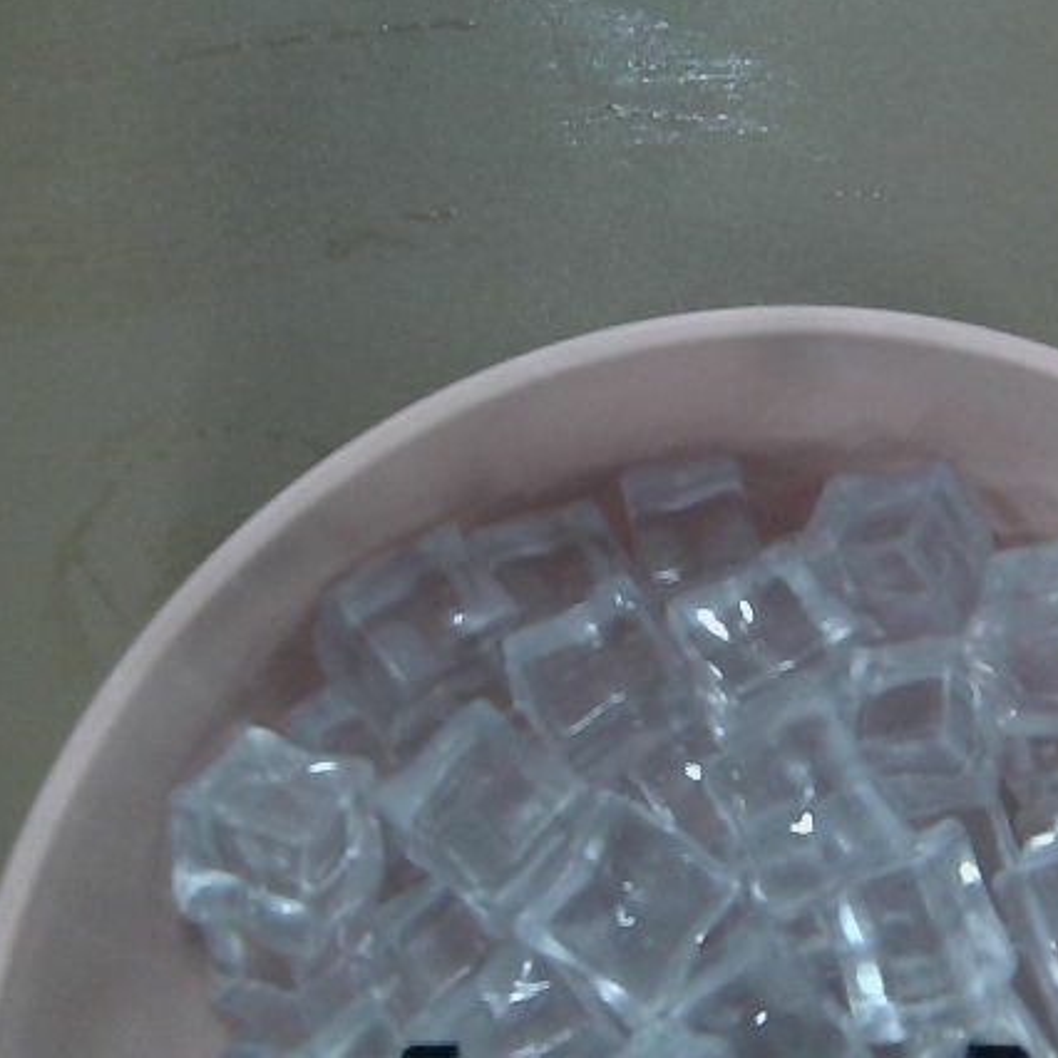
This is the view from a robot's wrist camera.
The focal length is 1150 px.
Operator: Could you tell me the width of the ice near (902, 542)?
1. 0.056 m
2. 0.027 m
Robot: 2. 0.027 m
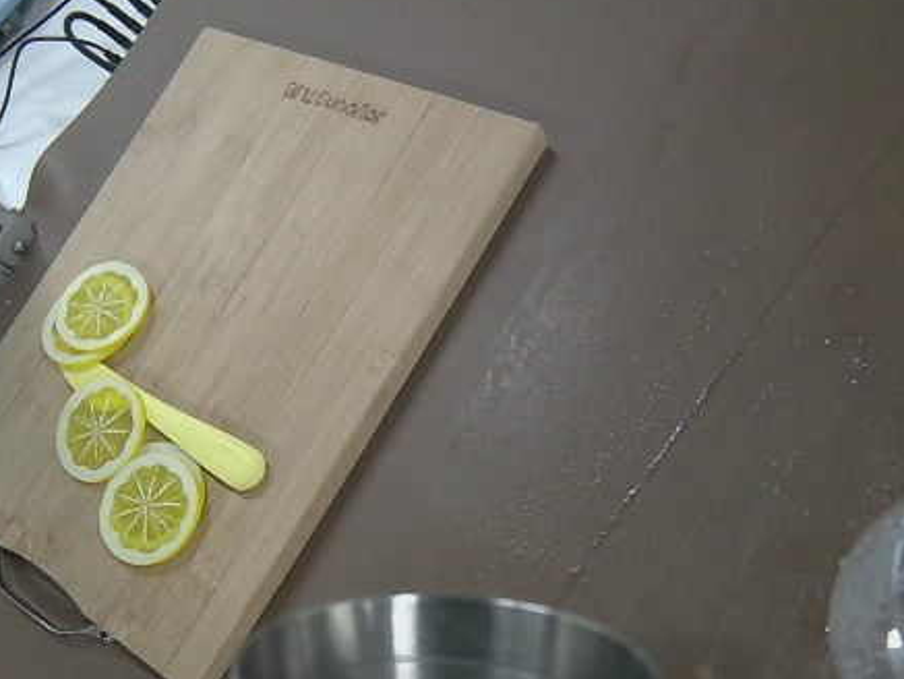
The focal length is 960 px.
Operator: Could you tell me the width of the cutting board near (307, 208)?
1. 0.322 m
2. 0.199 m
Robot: 1. 0.322 m
